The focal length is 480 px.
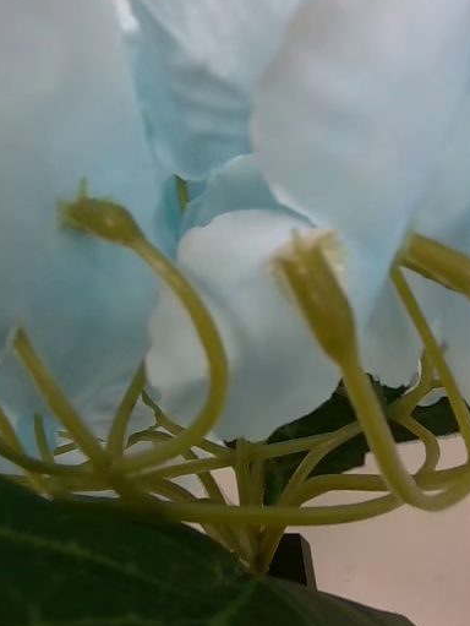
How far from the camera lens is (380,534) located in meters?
0.180

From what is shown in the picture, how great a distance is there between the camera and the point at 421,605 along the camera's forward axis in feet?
0.574

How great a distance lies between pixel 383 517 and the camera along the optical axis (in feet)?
0.588

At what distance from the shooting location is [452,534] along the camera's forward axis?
171mm

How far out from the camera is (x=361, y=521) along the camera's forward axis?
0.593 ft
